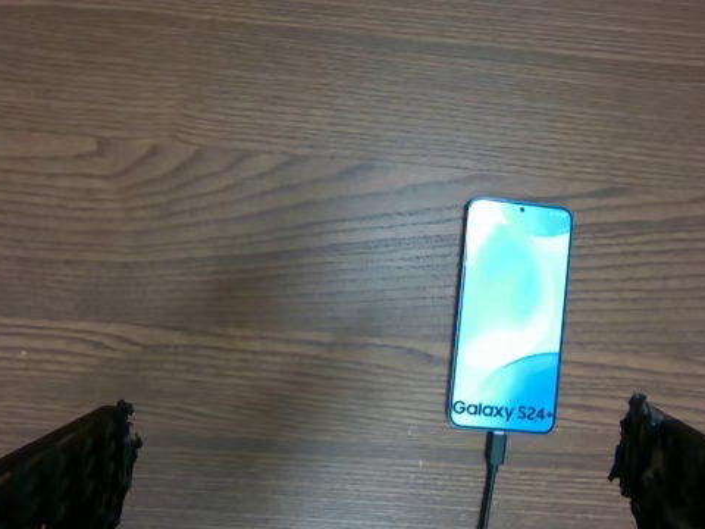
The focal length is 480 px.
**Question:** Guess how far the charger at [491, 459] is from the lens. I need it in inches. Answer in JSON.
**Answer:** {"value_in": 12.7}

**Question:** Tell me the distance between the camera and pixel [270, 128]. I need it in inches. Answer in JSON.
**Answer:** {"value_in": 12.9}

**Question:** Depth reading at pixel [329, 200], in inches? Answer in JSON.
**Answer:** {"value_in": 12.9}

**Question:** Please tell me the depth of pixel [602, 476] as seen from the camera. I need it in inches. Answer in JSON.
**Answer:** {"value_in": 13.1}

**Question:** Estimate the camera's range to pixel [337, 256]. I need it in inches. Answer in JSON.
**Answer:** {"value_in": 12.9}

**Question:** What distance separates pixel [614, 113] from the camera, in inches? Answer in JSON.
**Answer:** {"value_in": 13.5}

